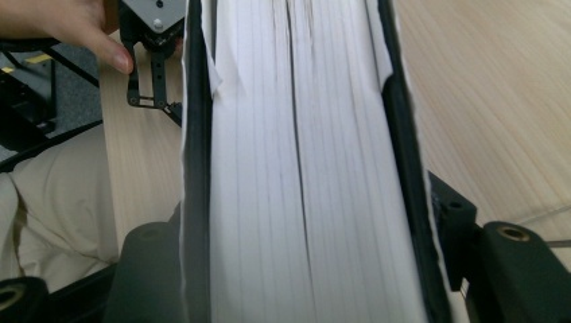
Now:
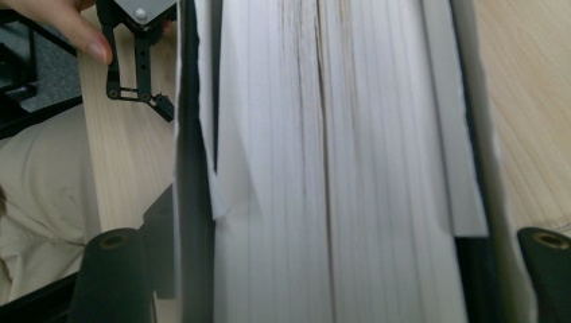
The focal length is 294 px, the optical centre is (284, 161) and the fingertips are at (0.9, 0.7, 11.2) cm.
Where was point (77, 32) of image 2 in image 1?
[103, 47]
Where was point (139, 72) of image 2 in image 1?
[155, 82]
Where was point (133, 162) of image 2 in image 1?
[147, 168]
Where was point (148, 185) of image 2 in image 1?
[161, 189]
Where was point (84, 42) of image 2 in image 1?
[109, 54]
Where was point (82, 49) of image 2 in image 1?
[108, 61]
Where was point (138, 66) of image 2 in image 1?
[154, 77]
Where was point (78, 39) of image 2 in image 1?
[104, 53]
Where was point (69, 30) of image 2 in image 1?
[96, 45]
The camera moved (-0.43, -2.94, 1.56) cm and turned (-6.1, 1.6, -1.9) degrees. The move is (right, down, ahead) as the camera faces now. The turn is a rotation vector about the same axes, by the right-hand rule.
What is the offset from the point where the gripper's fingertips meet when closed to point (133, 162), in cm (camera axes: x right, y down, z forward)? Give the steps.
In image 1: (147, 168)
Lens distortion: small
Without the rotation = (147, 168) rotated by (6.1, -1.6, 1.9) degrees = (137, 132)
Shift in y = 132 - 162 = -30 px
Pixels from centre = 132 - 161 = -29 px
Depth = (focal length · move down - pixels from centre · move ahead) / shift = (294 · (-2.94) - (-29) · 1.56) / (-30) = (-864.36 - (-45.24)) / (-30) = -819.12 / (-30) = 27.3 cm
Right of the camera = (x - centre x) · depth / focal length = (133 - 284) · 27.3 / 294 = -14.0 cm
Down from the camera = (y - centre y) · depth / focal length = (162 - 161) · 27.3 / 294 = 0.1 cm
Offset = (right, down, depth) - fingertips = (-14.0, 0.1, 27.3) - (0.9, 0.7, 11.2) = (-14.9, -0.6, 16.1) cm
Between the fingers? no
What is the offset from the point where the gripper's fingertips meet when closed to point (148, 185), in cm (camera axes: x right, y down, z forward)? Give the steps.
In image 1: (161, 189)
Lens distortion: small
Without the rotation = (161, 189) rotated by (6.1, -1.6, 1.9) degrees = (151, 154)
Shift in y = 154 - 185 = -31 px
Pixels from centre = 154 - 161 = -7 px
Depth = (focal length · move down - pixels from centre · move ahead) / shift = (294 · (-2.94) - (-7) · 1.56) / (-31) = (-864.36 - (-10.92)) / (-31) = -853.44 / (-31) = 27.5 cm
Right of the camera = (x - centre x) · depth / focal length = (148 - 284) · 27.5 / 294 = -12.7 cm
Down from the camera = (y - centre y) · depth / focal length = (185 - 161) · 27.5 / 294 = 2.2 cm
Offset = (right, down, depth) - fingertips = (-12.7, 2.2, 27.5) - (0.9, 0.7, 11.2) = (-13.6, 1.5, 16.3) cm
Between the fingers? no
